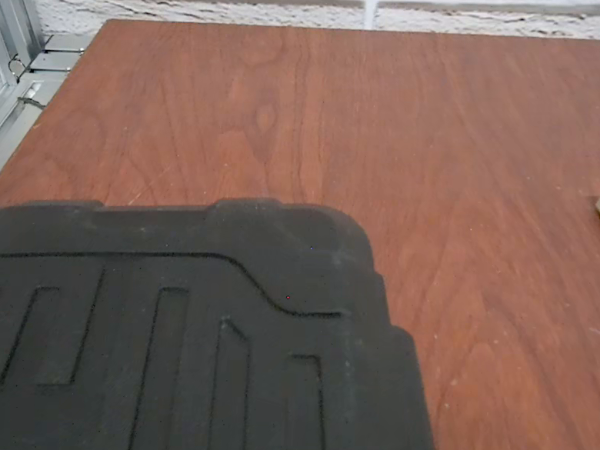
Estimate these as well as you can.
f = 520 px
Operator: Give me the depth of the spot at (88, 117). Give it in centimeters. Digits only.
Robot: 33.5
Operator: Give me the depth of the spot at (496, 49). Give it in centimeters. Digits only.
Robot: 40.2
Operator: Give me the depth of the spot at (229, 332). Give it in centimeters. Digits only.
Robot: 13.4
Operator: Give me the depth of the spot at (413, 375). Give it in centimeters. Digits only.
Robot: 13.4
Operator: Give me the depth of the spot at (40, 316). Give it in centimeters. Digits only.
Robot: 13.6
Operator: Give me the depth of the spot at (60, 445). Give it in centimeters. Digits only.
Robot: 11.2
